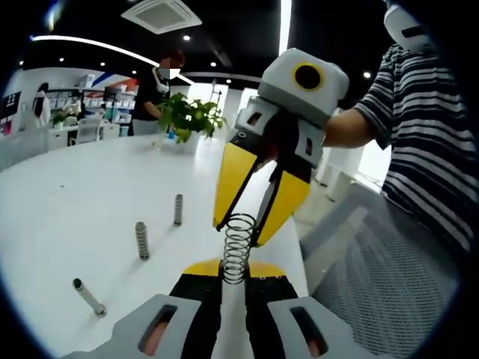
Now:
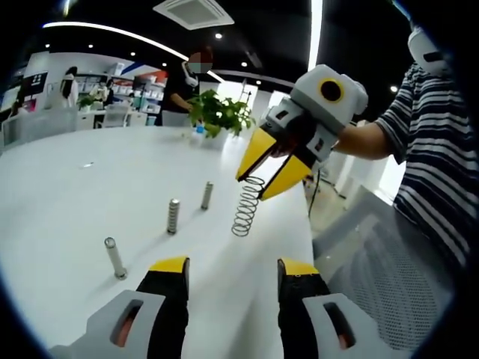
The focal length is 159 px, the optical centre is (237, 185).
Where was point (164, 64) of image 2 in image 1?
[134, 72]
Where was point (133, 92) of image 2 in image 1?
[104, 103]
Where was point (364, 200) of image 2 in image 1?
[352, 193]
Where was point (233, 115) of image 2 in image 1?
[203, 117]
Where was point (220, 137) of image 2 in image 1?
[191, 141]
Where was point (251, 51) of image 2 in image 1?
[219, 50]
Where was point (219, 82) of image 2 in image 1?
[189, 85]
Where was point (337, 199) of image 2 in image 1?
[318, 188]
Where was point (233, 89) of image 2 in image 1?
[203, 90]
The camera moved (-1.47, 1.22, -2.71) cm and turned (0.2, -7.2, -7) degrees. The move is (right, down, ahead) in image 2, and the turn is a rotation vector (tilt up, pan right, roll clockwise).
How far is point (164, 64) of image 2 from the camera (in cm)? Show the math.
In image 1: (134, 72)
Lens distortion: too large to triangulate
Depth by eye ≈ 361.0 cm
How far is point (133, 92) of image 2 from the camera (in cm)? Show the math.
In image 1: (104, 103)
Lens distortion: too large to triangulate
Depth by eye ≈ 271.9 cm
